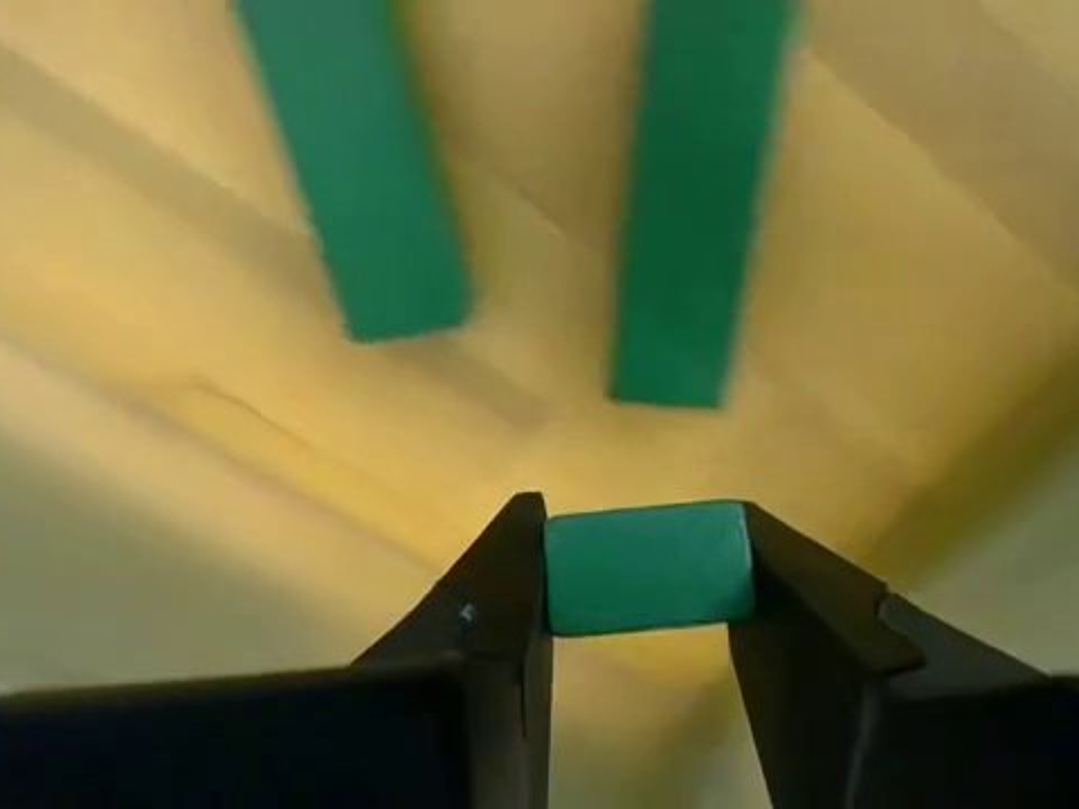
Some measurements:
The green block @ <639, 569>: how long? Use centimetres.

2.4 centimetres

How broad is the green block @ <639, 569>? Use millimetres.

14 millimetres

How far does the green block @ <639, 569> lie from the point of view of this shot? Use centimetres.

8.5 centimetres

